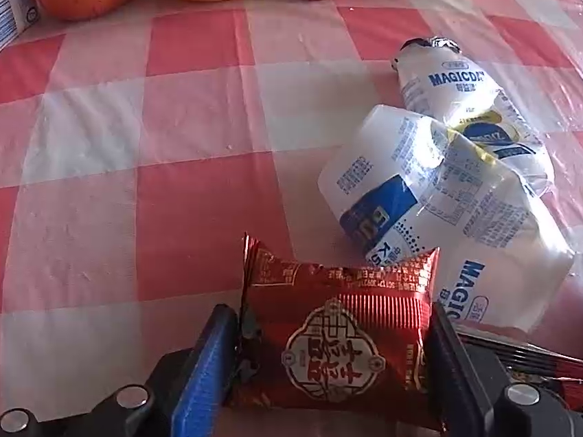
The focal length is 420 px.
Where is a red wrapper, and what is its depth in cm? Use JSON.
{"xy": [328, 337], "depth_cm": 10.4}
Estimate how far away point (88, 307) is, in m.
0.121
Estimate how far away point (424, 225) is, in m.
0.139
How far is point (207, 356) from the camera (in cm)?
9.0
